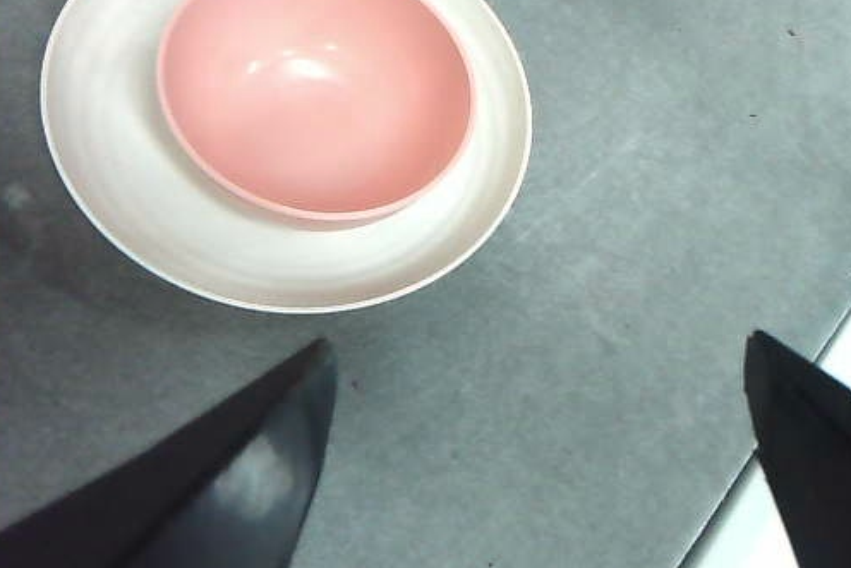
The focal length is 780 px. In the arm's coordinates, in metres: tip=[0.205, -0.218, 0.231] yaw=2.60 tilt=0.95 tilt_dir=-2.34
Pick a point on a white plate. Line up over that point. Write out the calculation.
White plate: pixel (103, 172)
Spot straight below the gripper: (381, 537)
Gap right in the image ≈ -0.116 m
Gap up in the image ≈ 0.108 m
Image right, in the arm's axes = (cos(yaw), sin(yaw)) = (cos(2.60), sin(2.60)) = (-0.857, 0.516)
Image up, in the arm's axes = (-sin(yaw), cos(yaw)) = (-0.516, -0.857)
Move = gap right · image right + gap up · image up = -0.116 · (-0.857, 0.516) + 0.108 · (-0.516, -0.857) = (0.044, -0.152) m
New position = tip + move = (0.205, -0.218) + (0.044, -0.152) = (0.249, -0.370) m
Length of the move = √(0.044² + (-0.152)²) = 0.158 m
Already lined up (within 0.02 m)? 0.158 ≥ 0.02, so no
